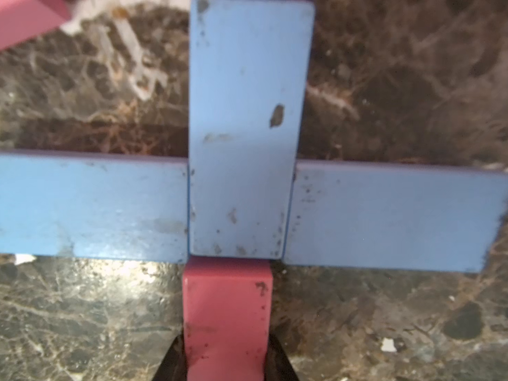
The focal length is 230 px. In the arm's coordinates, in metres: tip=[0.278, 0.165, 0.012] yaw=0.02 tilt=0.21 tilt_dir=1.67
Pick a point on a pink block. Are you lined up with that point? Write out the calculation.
Pink block: at (225, 304)
Going straight down, the gripper lands at: (223, 345)
Error right in the image ≈ 0.001 m
Error up in the image ≈ 0.029 m
Image right, in the arm's axes = (cos(yaw), sin(yaw)) = (cos(0.02), sin(0.02)) = (1.000, 0.020)
Image up, in the arm's axes = (-sin(yaw), cos(yaw)) = (-0.020, 1.000)
Move = error right × image right + error up × image up = 0.001 × (1.000, 0.020) + 0.029 × (-0.020, 1.000) = (0.000, 0.029) m
Target = tip + move = (0.278, 0.165) + (0.000, 0.029) = (0.278, 0.194) m
Distance to move = √(0.000² + 0.029²) = 0.029 m
Lined up (within 0.02 m)? 0.029 ≥ 0.02, so no
